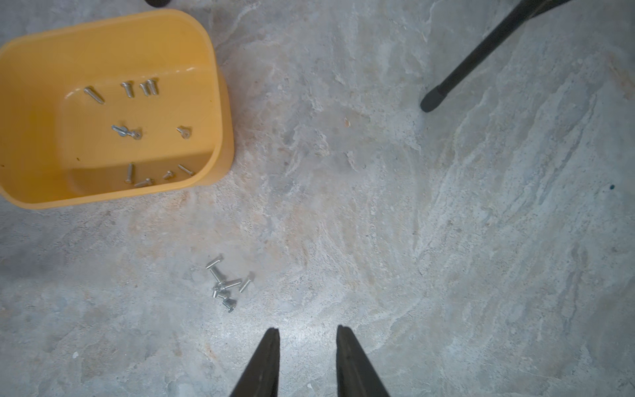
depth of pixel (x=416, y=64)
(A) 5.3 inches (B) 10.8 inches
(B)
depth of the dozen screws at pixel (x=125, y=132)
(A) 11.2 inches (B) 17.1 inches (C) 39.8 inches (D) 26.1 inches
(A)
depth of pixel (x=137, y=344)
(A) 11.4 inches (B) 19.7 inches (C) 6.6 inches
(A)
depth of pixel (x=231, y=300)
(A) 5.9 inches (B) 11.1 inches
(B)
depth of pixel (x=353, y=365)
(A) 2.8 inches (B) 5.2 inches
(A)
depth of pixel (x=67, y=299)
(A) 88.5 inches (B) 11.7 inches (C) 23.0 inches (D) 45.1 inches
(B)
